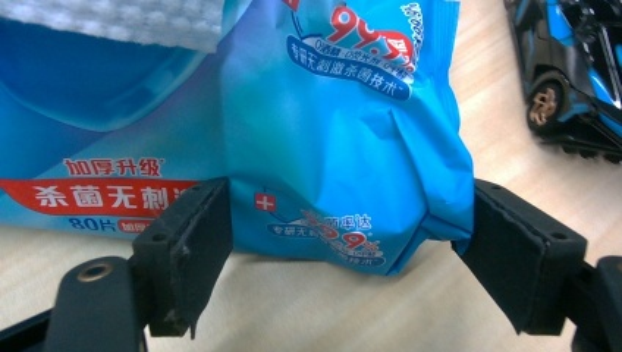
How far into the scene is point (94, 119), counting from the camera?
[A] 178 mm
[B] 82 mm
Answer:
B
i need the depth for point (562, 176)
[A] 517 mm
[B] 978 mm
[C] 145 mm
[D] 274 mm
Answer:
C
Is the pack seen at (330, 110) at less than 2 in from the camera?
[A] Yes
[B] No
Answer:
B
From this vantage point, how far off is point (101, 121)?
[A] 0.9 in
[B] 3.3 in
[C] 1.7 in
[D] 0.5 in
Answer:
B
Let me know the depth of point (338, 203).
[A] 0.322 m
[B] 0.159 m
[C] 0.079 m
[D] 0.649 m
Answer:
C
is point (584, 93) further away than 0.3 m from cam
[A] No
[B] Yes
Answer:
A
